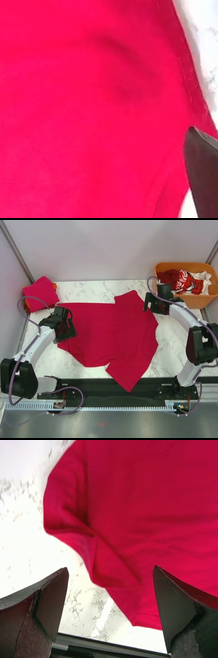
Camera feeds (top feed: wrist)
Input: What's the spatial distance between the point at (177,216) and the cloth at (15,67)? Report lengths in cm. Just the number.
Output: 14.4
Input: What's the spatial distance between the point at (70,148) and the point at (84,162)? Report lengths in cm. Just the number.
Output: 1.3
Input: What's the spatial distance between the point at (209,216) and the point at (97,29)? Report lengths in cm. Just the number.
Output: 14.1
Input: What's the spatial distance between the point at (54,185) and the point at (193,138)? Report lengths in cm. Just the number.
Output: 14.6
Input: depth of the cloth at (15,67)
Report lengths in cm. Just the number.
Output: 24.9
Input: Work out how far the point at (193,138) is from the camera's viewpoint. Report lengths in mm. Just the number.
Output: 143
